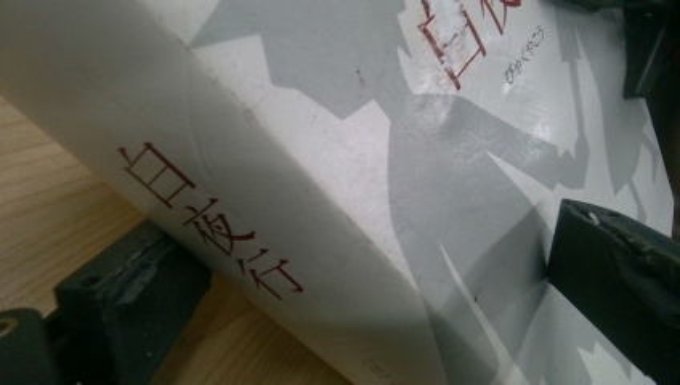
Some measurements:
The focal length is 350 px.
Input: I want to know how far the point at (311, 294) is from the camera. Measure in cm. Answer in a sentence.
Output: The range from the camera to the point at (311, 294) is 6.4 centimeters.
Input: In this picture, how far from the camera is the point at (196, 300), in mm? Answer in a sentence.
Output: The distance between the lens and the point at (196, 300) is 77 millimeters.
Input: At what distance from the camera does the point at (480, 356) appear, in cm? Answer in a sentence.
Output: The range from the camera to the point at (480, 356) is 6.8 centimeters.
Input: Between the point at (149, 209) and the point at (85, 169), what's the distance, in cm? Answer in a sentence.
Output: The point at (149, 209) and the point at (85, 169) are 7.1 centimeters apart.
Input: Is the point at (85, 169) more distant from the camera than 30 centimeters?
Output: no
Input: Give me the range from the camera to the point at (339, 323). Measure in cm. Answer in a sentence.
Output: The z-distance from the camera to the point at (339, 323) is 6.8 centimeters.
